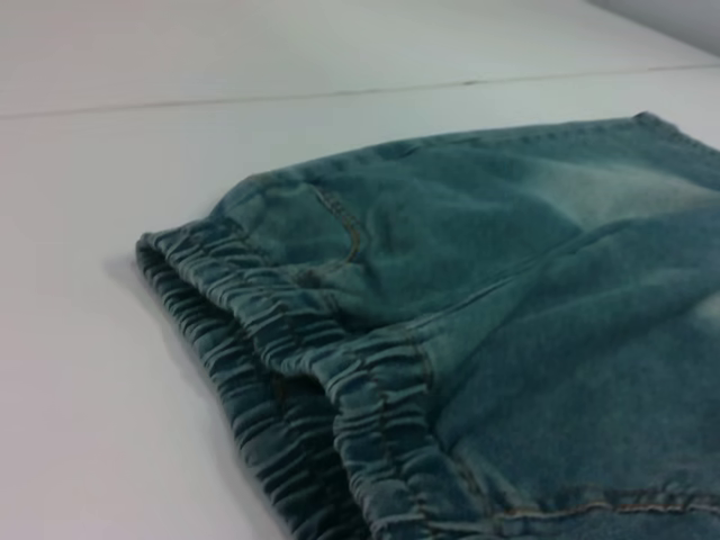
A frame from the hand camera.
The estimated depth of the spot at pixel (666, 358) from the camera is 11.9 inches.
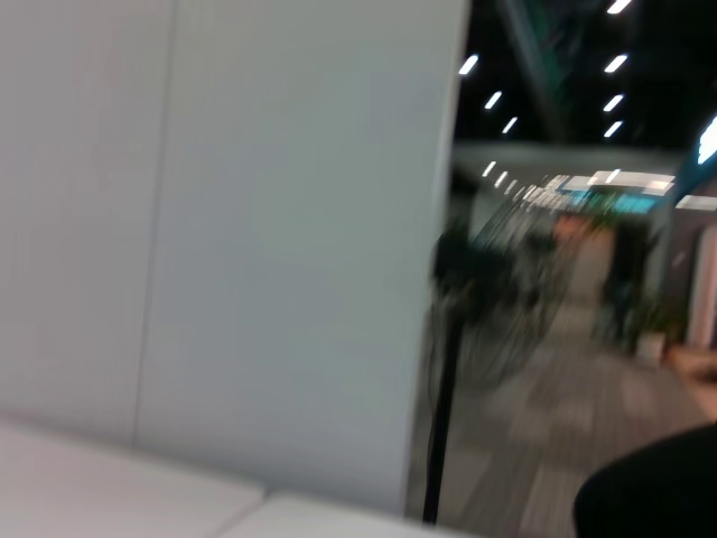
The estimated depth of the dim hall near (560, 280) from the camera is 241.7 inches.
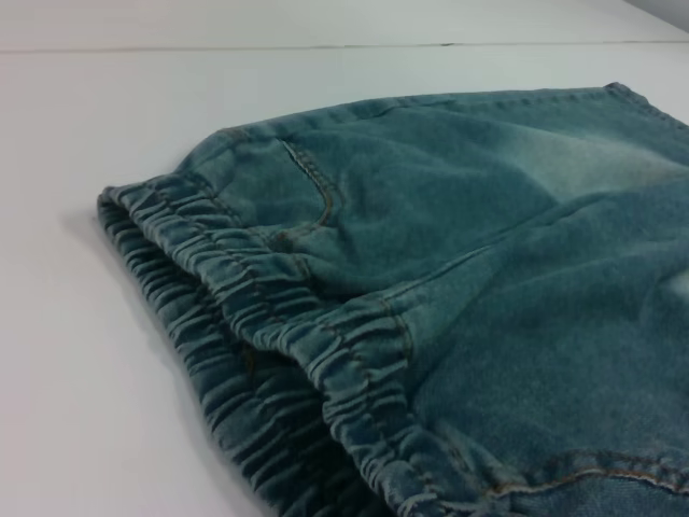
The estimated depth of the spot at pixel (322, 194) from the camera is 12.5 inches.
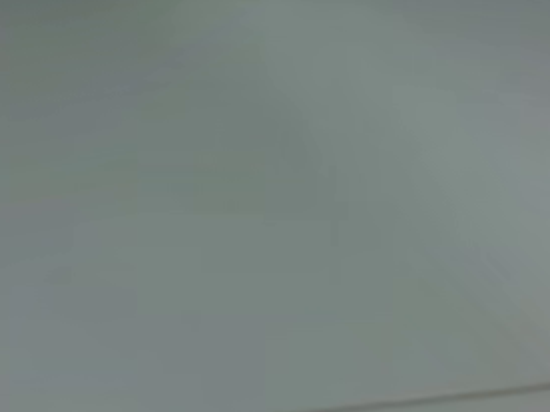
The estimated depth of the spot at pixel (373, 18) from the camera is 37.1 inches.
